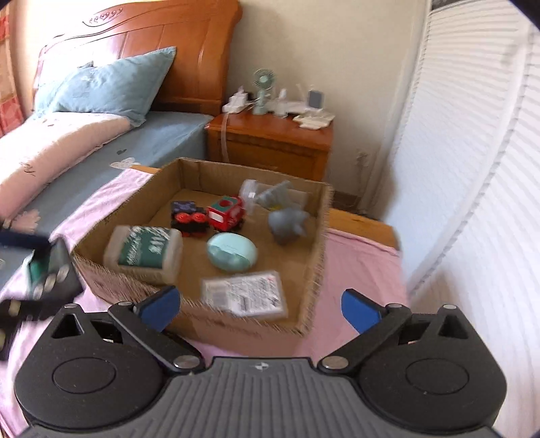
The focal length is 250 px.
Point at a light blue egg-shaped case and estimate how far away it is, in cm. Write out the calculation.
Location: (232, 252)
Edge pixels: (207, 252), (257, 252)
Size in the image = 257 − 207 = 50 px
Actual size ≈ 5.8 cm
Depth = focal length × actual size / size in the image = 250 × 5.8 / 50 = 29.0 cm
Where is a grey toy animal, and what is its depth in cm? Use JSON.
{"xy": [287, 224], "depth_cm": 29.9}
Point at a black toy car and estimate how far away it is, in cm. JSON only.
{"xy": [187, 216], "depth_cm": 31.7}
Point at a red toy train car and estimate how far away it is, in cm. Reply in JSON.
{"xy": [225, 214], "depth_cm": 30.1}
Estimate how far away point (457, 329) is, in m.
0.064
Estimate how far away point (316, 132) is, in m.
0.897
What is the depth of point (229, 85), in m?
1.060
